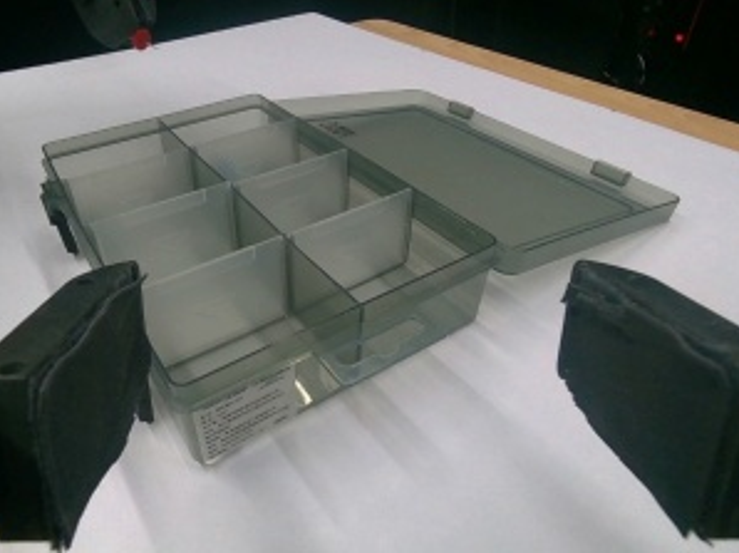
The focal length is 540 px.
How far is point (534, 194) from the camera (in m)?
0.299
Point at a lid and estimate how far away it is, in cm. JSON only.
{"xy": [554, 199], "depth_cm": 29.4}
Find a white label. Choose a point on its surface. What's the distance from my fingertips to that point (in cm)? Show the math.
Where the fingertips would meet: at (346, 297), depth: about 11.2 cm
White label: at (259, 405), depth: about 17.2 cm
Forward = object depth - fingertip depth = 17.2 - 11.2 = 6.0 cm
Right of the fingertips: about -2.3 cm
Down from the fingertips: about 3.9 cm
Total distance = sqrt(forward^2 + right^2 + down^2) = sqrt(6.0^2 + (-2.3)^2 + 3.9^2) = 7.5 cm
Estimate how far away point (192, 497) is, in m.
0.168
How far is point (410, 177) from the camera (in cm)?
31.6
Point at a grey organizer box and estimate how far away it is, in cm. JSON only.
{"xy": [298, 249], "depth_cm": 20.1}
